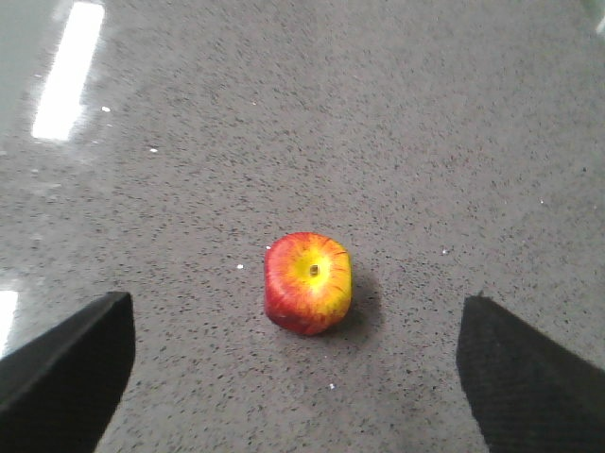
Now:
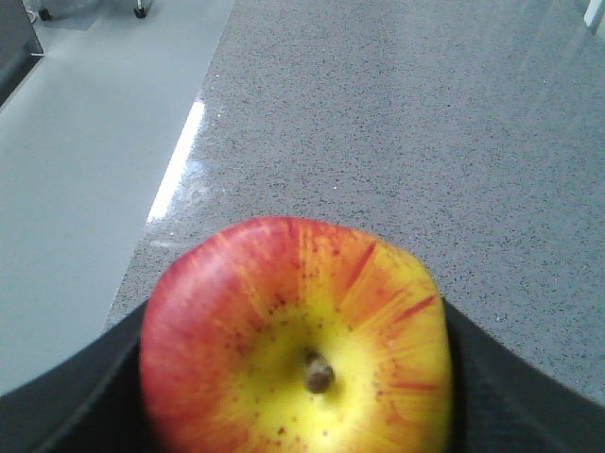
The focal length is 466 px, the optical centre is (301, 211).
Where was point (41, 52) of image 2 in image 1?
out of view
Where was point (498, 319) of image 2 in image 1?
[445, 251]
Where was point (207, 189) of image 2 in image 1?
[83, 106]
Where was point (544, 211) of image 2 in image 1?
[491, 122]
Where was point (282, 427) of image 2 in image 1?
moved
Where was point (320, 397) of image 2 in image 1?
moved
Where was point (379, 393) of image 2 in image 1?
moved
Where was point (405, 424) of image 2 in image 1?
moved
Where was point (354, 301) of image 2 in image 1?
moved
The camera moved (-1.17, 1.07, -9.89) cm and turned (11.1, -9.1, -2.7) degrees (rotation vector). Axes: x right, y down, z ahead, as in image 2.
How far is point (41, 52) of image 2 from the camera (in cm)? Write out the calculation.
Same point in image 1: out of view, so can't triangulate
Estimated depth ≈ 228.2 cm
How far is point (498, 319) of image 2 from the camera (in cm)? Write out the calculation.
Same point in image 1: (445, 251)
Lens distortion: small
With the camera's turn undone = (445, 251) rotated by (-11.1, 9.1, 2.7) degrees = (534, 360)
Parallax in y = 360 - 319 = 41 px
Pixels from centre = 360 - 211 = 149 px
Depth = (focal length · move down - pixels from centre · move ahead) / parallax = (466 · 1.07 - 149 · (-9.89)) / 41 = (498.62 - (-1473.61)) / 41 = 1972.23 / 41 = 48.1 cm
